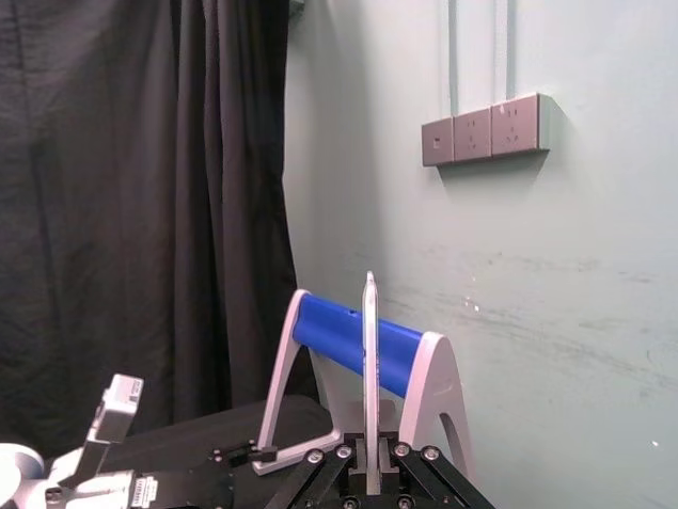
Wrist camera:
The z-distance from the camera to point (334,57) is 119.7 cm.
The distance between the lens and point (193,412) is 108.6 cm.
In the real scene, point (246,60) and point (229,315) are separated by 62.8 cm, point to point.
Seen from the camera, point (246,60) lies at a depth of 103.8 cm.
The camera depth at point (413,273) is 97.8 cm.
From the viewpoint of this photo, point (229,315) is 103.1 cm away.
Point (53,101) lies at roughly 109.9 cm from the camera.
Seen from the camera, point (651,241) lies at a depth of 56.4 cm.
